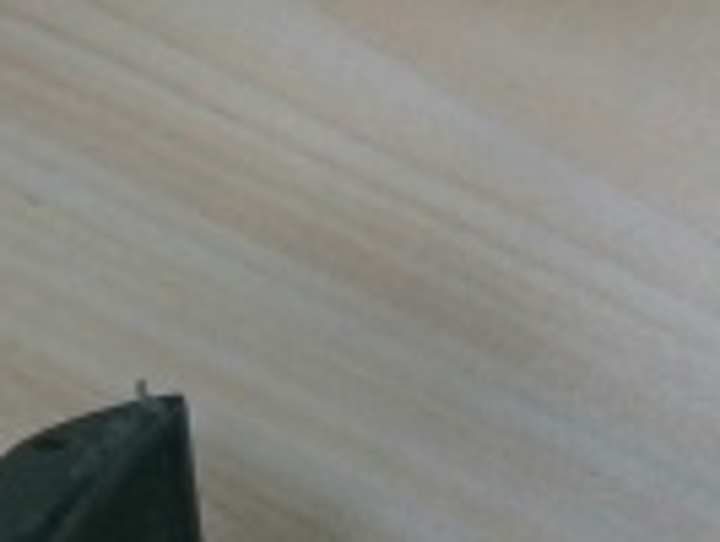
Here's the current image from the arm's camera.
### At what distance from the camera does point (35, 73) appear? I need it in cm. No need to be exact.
14

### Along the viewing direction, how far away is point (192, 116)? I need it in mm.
135

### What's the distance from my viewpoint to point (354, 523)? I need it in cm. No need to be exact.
11

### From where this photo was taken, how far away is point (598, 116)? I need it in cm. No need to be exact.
13

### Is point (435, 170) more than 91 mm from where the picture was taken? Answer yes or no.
Yes

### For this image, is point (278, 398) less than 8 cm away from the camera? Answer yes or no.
No

